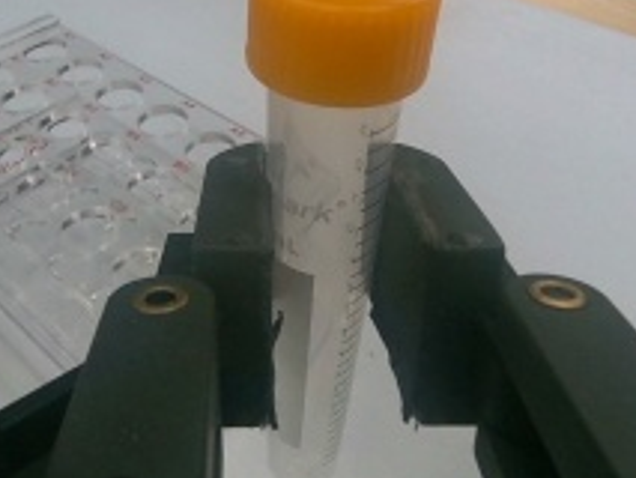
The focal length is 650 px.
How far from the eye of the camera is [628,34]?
438mm

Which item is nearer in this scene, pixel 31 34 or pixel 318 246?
pixel 318 246

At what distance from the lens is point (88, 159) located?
20.3 cm

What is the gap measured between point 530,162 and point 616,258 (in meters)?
0.064

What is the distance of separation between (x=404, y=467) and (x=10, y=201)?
0.146 meters

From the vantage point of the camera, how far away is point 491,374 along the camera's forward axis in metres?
0.079

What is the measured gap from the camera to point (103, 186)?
0.635ft

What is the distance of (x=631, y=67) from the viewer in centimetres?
37.4

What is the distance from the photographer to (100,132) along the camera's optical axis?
21.2 centimetres

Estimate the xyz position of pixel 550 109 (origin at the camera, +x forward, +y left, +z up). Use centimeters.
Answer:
(34.4, -12.1, 6.8)

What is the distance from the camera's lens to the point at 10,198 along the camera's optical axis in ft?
0.625

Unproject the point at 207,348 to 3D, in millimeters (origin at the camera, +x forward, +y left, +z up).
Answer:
(64, 11, -11)

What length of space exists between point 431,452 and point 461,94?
0.206 m

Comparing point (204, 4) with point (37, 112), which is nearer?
point (37, 112)

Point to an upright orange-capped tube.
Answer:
[326, 279]

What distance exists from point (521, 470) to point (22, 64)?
0.763 ft

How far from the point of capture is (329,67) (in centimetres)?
6.0

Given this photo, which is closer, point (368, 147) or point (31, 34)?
point (368, 147)
